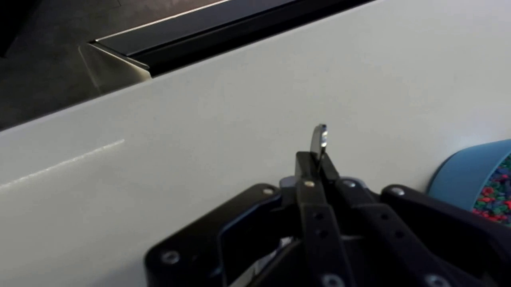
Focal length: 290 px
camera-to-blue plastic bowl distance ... 278mm
